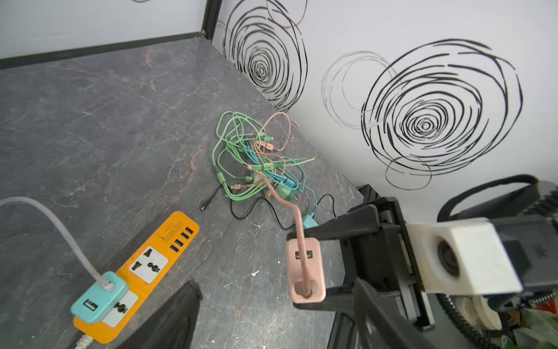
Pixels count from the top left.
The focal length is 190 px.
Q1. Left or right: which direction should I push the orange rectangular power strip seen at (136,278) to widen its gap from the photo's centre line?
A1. left

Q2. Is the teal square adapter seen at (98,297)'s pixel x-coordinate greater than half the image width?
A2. no

